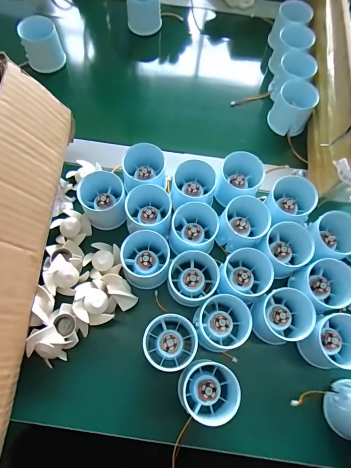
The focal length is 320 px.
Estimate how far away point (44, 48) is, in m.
0.446
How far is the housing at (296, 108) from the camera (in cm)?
43.9
